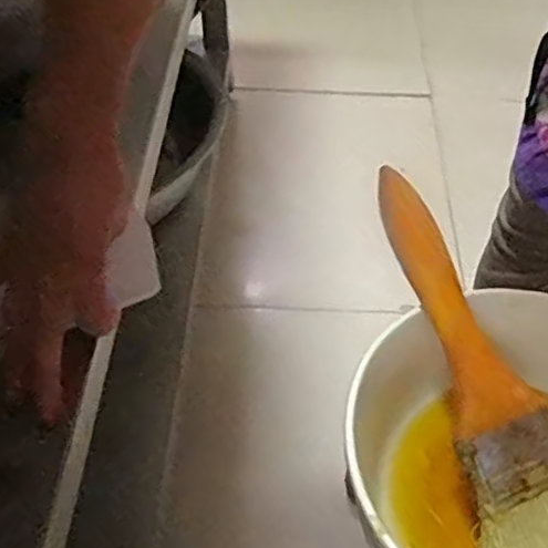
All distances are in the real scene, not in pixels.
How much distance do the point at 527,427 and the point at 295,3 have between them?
5.975 ft

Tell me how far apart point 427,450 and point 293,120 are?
3.893ft

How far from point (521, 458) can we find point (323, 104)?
4.179ft

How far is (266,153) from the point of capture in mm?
1337

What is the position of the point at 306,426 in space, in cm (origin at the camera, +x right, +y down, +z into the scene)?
(4.5, 20.6, 93.6)

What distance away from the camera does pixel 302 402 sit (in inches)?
37.93

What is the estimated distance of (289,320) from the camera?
1050mm

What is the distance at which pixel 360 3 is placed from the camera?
192.7cm

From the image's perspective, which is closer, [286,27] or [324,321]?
[324,321]

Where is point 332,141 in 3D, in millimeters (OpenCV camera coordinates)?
(120, -271, 1360)

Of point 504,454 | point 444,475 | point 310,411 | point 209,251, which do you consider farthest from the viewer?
point 209,251

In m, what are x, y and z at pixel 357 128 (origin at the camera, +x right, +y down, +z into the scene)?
(0.172, -0.301, 1.378)

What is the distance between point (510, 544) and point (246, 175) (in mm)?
1106

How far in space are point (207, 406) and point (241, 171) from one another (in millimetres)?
516

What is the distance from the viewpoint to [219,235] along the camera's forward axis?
118.0 cm

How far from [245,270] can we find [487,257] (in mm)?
540

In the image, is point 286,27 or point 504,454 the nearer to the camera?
point 504,454

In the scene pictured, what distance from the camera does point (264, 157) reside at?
1.328 meters

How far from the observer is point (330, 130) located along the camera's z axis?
138.4 cm

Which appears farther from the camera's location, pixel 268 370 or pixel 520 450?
pixel 268 370

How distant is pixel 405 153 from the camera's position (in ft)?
4.339

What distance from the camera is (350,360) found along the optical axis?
1000 millimetres

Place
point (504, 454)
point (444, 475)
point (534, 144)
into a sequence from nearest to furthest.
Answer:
1. point (504, 454)
2. point (444, 475)
3. point (534, 144)
